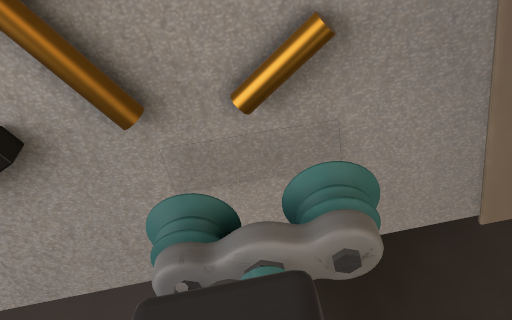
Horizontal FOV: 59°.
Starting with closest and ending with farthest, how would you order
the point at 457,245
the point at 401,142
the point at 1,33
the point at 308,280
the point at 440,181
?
the point at 308,280
the point at 1,33
the point at 401,142
the point at 440,181
the point at 457,245

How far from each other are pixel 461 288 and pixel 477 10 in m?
1.050

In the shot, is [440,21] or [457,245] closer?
[440,21]

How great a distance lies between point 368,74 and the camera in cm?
32.0

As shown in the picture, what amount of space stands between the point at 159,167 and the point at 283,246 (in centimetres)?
25.1

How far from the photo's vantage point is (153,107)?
32.8 cm

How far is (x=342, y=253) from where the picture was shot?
128mm

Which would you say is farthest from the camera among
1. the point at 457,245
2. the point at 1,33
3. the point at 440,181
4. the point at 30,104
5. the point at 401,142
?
the point at 457,245

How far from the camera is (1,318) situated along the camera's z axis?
4.868 feet

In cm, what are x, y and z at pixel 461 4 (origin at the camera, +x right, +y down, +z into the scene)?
(13.3, -10.1, 29.2)

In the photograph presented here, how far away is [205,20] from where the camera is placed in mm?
291

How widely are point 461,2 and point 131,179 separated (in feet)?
0.898

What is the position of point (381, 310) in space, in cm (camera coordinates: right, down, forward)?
(32.8, 39.3, 117.8)

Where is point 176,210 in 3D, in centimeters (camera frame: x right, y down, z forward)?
(-2.6, 1.6, 14.6)

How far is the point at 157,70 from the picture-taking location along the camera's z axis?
1.019 ft

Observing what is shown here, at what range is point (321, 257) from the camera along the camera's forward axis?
131 millimetres

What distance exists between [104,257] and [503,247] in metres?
1.158

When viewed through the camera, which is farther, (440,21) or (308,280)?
(440,21)

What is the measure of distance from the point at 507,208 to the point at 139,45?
34.4 centimetres

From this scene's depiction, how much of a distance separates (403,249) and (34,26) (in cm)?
122.5

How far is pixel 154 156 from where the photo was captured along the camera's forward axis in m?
0.356

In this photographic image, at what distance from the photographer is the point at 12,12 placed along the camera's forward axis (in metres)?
0.263
